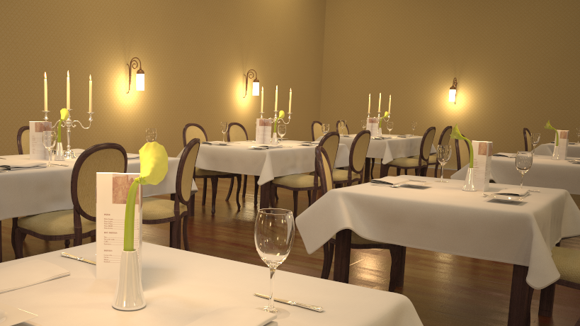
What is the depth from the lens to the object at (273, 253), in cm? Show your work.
Edge pixels: (274, 208), (274, 313)
Actual span parallel to the image plane ≈ 22.9 cm
Span in the image = 313 - 208 = 105 px
Focal length ≈ 630 px
Distance from the camera = focal length · actual span / span in the image = 630 · 22.9 / 105 = 137.4 cm
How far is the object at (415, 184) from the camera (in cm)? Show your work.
Edge pixels: (394, 184), (430, 187)
Actual span parallel to the image plane ≈ 21.1 cm
Span in the image = √((430 - 394)² + (187 - 184)²) = 36 px
Distance from the camera = focal length · actual span / span in the image = 630 · 21.1 / 36 = 369.2 cm
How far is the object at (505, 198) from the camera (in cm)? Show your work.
Edge pixels: (488, 197), (524, 199)
Actual span parallel to the image plane ≈ 18.2 cm
Span in the image = √((524 - 488)² + (199 - 197)²) = 36 px
Distance from the camera = focal length · actual span / span in the image = 630 · 18.2 / 36 = 318.5 cm
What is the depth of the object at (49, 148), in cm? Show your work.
Edge pixels: (48, 130), (49, 166)
Actual span parallel to the image plane ≈ 23.4 cm
Span in the image = √((49 - 48)² + (166 - 130)²) = 36 px
Distance from the camera = focal length · actual span / span in the image = 630 · 23.4 / 36 = 409.5 cm
